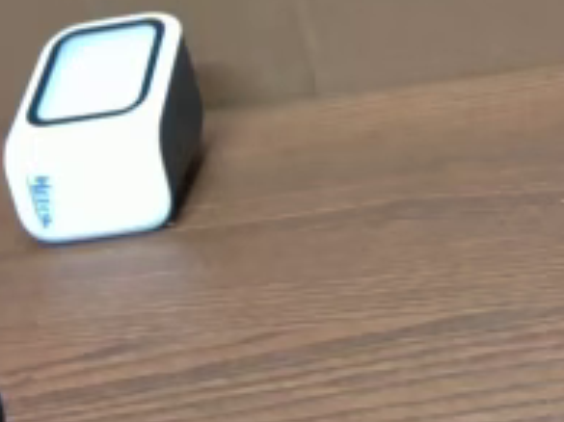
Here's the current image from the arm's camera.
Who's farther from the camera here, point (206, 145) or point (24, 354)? Point (206, 145)
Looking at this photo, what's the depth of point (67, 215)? 0.550m
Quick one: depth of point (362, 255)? 0.472m
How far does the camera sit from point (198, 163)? 0.614m
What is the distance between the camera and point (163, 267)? 0.514m
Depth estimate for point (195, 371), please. 0.431m
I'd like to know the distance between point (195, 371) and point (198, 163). 0.209m
